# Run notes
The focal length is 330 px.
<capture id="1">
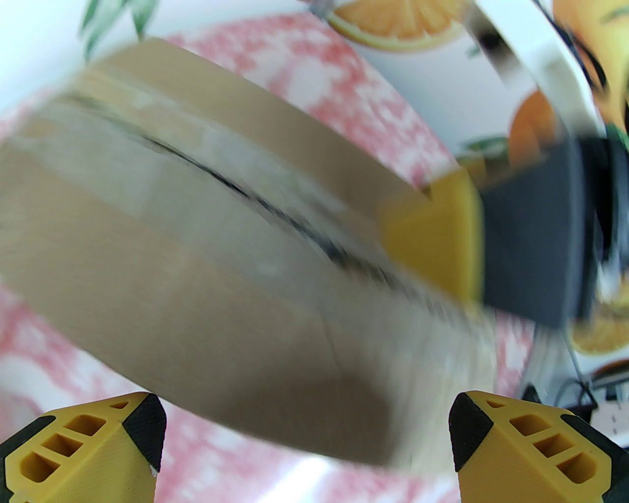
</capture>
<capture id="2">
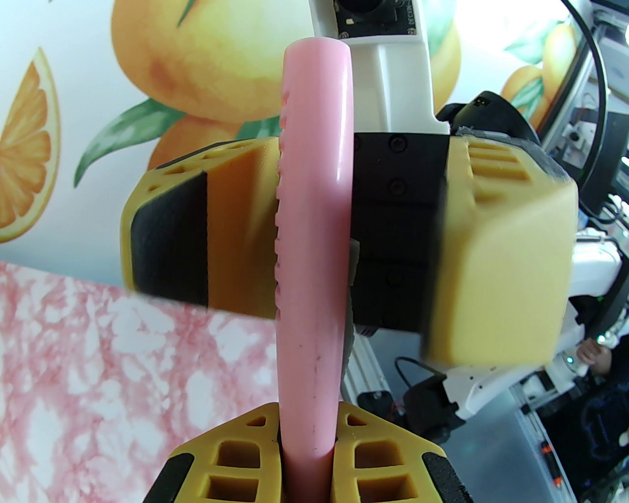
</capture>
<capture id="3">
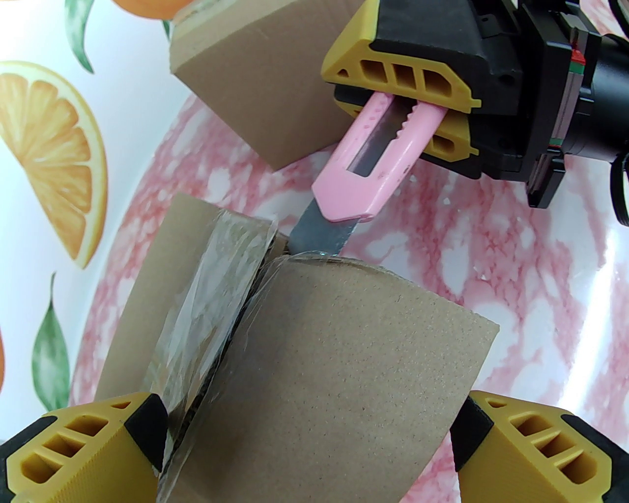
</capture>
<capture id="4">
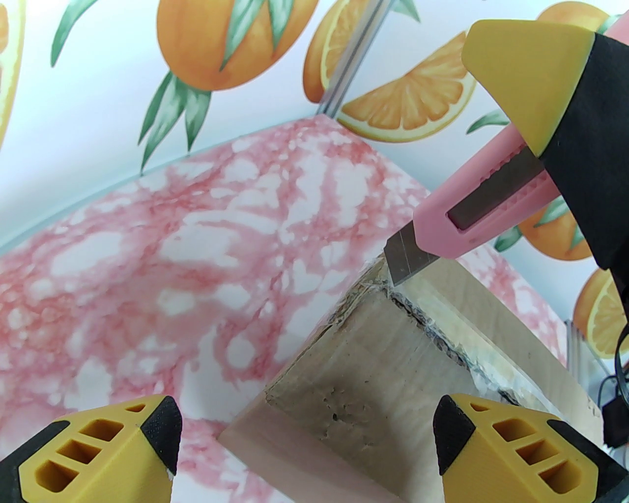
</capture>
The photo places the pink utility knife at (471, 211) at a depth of 0.097 m.
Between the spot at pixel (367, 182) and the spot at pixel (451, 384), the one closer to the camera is the spot at pixel (451, 384).
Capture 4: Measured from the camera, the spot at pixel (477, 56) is 0.066 m away.
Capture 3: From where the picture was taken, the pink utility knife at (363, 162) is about 0.103 m away.
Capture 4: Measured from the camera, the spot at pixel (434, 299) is 0.146 m away.
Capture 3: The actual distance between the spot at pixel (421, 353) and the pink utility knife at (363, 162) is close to 0.061 m.
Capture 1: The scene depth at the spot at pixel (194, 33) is 0.354 m.
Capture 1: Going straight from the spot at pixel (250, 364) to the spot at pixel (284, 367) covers 0.011 m.
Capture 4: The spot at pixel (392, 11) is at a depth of 0.487 m.
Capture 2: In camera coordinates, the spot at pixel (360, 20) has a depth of 0.094 m.
